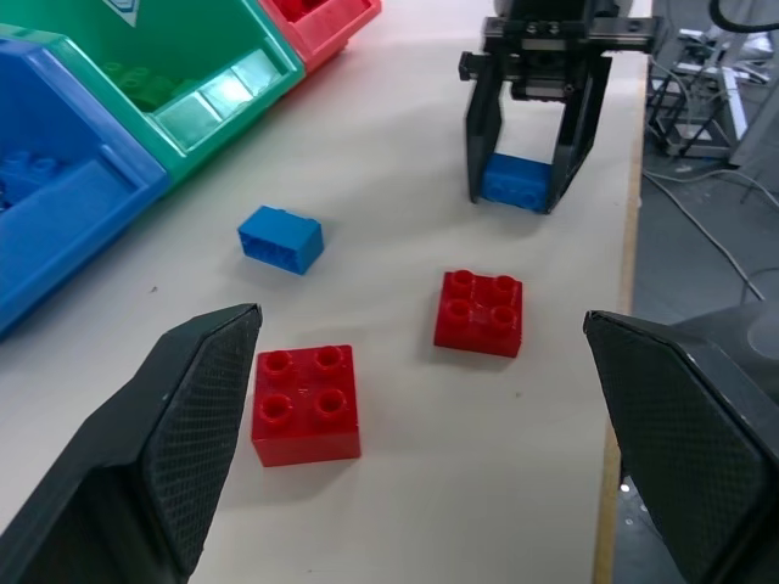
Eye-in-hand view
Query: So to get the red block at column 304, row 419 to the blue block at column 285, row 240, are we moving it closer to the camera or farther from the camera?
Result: farther
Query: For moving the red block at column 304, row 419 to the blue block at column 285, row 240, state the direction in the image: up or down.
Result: up
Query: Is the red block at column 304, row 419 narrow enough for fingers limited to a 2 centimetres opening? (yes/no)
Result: No
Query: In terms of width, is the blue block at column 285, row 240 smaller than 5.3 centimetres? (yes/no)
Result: Yes
